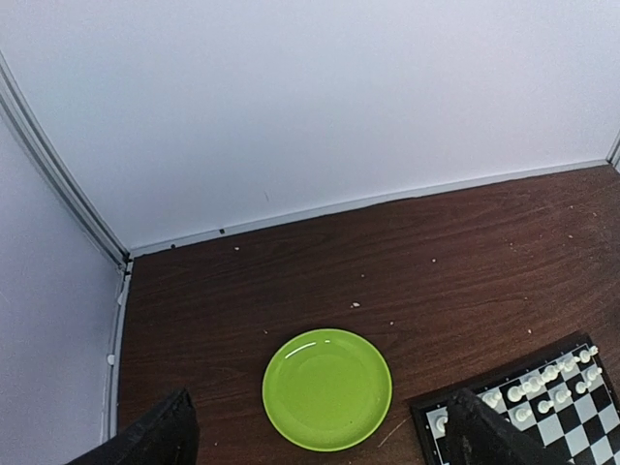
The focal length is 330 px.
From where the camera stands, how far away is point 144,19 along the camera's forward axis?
289mm

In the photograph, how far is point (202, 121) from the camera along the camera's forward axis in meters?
0.417

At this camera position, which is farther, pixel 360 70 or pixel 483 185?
pixel 483 185

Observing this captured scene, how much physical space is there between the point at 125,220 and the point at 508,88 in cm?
70.1

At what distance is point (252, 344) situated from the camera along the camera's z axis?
41.5cm

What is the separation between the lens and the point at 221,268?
1.649 feet

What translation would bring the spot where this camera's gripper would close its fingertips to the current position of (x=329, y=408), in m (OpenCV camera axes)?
(0.012, 0.141, 0.254)

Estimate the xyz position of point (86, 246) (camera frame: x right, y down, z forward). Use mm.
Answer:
(-403, 8, 470)

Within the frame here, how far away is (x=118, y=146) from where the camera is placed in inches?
16.25

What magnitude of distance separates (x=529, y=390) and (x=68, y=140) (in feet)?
2.368

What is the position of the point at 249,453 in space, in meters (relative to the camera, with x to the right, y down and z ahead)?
(-0.081, 0.249, 0.323)

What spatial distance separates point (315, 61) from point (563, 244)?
49.6 cm

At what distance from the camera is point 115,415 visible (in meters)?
0.362

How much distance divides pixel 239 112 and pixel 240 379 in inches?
13.99

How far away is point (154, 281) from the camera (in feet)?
1.636

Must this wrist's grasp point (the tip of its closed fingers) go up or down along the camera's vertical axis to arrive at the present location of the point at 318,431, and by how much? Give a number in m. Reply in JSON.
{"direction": "down", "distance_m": 0.162}

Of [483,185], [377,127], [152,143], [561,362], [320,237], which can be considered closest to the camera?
[561,362]

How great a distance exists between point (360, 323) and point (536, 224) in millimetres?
366

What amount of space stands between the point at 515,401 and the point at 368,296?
0.796 ft

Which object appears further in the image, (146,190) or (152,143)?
(146,190)

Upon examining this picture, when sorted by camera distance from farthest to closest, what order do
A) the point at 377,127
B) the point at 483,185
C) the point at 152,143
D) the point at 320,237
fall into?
the point at 483,185 → the point at 320,237 → the point at 377,127 → the point at 152,143

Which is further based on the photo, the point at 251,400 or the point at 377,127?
the point at 377,127

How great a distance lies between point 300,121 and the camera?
0.446 m

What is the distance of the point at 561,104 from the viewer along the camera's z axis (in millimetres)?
470

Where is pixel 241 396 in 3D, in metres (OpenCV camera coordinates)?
(-0.096, 0.194, 0.371)

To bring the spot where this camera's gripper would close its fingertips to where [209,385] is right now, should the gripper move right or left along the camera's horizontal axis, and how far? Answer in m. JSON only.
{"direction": "left", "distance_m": 0.143}

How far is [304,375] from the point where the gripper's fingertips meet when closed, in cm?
30.2
